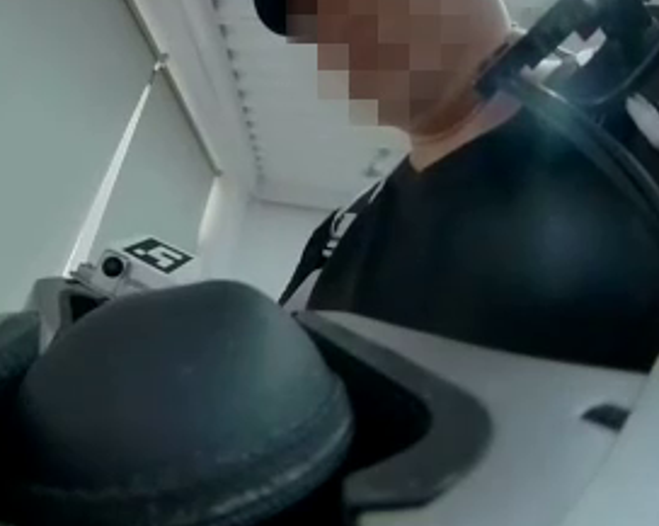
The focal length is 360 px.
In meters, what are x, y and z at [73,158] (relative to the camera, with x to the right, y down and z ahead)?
(-0.983, -0.368, 1.151)

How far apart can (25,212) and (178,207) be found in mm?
1439

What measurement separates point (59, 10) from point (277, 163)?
260.3 centimetres

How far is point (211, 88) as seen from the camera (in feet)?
6.815

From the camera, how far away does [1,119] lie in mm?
725

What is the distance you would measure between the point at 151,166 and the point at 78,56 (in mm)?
894

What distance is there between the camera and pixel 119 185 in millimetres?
1554

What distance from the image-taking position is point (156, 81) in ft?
5.467

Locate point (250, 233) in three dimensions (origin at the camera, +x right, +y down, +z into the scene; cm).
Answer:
(-76.3, -27.2, 367.4)

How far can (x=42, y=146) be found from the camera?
37.35 inches

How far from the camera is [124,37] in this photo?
4.129ft

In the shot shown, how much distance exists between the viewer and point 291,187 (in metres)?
3.740

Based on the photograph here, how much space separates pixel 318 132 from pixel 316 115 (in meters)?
0.213

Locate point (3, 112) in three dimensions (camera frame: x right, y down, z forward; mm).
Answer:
(-954, -405, 726)

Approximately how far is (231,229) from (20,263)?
251.9 centimetres

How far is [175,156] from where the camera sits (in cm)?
214.7

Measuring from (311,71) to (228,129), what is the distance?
2.681 feet

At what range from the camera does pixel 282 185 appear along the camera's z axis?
373.4cm
